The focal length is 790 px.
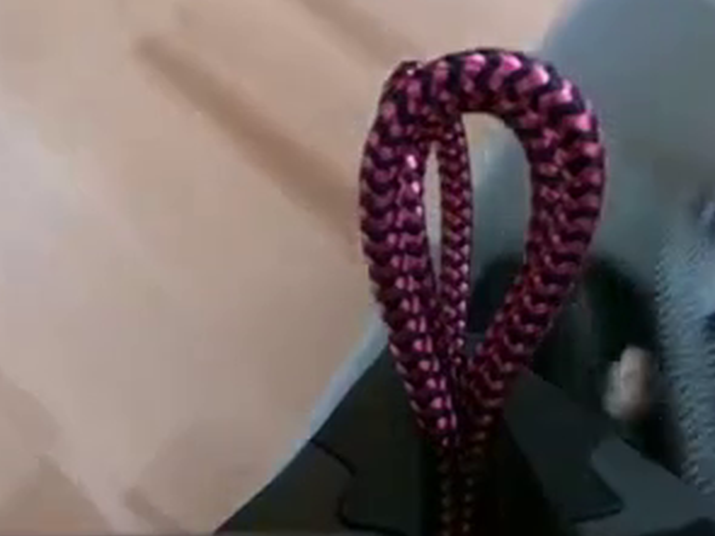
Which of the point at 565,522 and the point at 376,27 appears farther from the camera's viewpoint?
the point at 376,27

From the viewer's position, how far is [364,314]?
21.8cm

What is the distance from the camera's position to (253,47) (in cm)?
23.4

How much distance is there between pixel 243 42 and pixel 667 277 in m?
0.139

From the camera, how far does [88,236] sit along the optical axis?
224 millimetres

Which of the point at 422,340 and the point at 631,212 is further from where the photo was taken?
the point at 631,212

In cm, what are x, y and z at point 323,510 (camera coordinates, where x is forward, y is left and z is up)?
(6.2, 0.3, -1.9)

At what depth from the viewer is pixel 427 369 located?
81mm

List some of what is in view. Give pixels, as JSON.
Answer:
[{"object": "maroon-pink cable", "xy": [468, 236]}]

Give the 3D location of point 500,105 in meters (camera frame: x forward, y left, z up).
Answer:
(0.073, -0.013, 0.015)

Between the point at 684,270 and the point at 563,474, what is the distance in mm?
160

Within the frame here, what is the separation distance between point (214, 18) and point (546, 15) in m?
0.101

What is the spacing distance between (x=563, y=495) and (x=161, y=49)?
0.673ft

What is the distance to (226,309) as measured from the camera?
21.9 cm

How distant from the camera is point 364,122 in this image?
22.8cm

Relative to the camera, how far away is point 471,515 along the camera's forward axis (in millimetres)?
82

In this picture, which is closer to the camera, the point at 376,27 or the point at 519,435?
the point at 519,435

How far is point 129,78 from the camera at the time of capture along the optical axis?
233 millimetres
